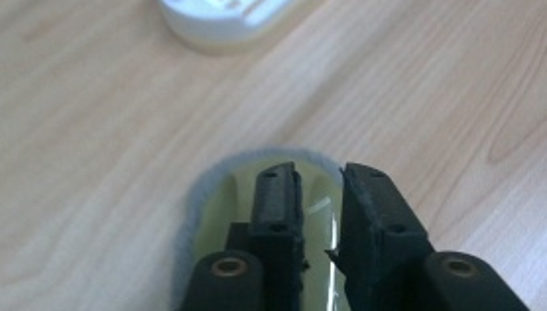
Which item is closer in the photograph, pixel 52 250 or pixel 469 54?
pixel 52 250

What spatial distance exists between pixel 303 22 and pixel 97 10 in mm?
115

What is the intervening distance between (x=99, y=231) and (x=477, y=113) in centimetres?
18.5

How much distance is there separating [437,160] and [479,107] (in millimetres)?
36

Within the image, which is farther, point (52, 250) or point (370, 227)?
point (52, 250)

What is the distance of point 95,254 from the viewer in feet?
0.610

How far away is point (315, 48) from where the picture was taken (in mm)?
226

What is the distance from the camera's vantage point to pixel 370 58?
22.1 cm

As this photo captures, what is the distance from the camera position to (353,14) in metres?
0.233

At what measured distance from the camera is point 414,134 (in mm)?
202

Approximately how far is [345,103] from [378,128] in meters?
0.021

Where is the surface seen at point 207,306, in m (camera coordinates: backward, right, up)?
(-0.062, -0.010, -0.022)

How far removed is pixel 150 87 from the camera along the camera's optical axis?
0.221 metres

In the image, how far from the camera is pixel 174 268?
7.15 inches

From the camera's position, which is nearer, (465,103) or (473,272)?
(473,272)

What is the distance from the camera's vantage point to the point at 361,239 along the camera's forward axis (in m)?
0.085

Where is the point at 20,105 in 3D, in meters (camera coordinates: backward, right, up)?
(-0.220, -0.129, 0.025)
